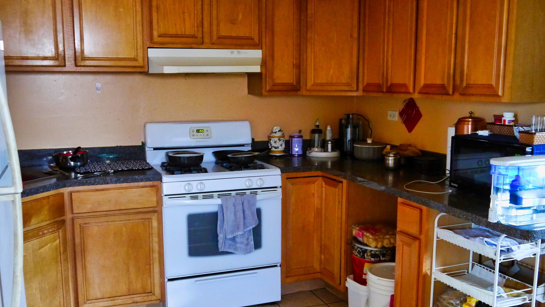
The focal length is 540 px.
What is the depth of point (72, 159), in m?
3.433
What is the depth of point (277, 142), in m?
4.010
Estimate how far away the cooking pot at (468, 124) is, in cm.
297.6
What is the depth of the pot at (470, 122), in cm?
297.6
